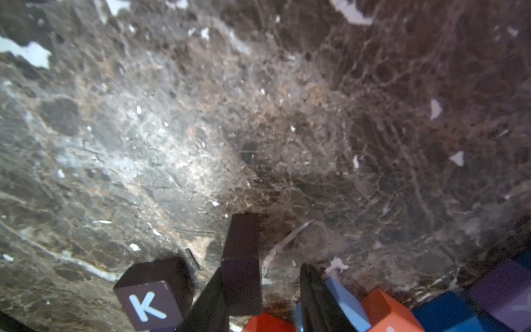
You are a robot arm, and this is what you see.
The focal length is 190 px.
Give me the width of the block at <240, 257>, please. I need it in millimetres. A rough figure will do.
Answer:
15 millimeters
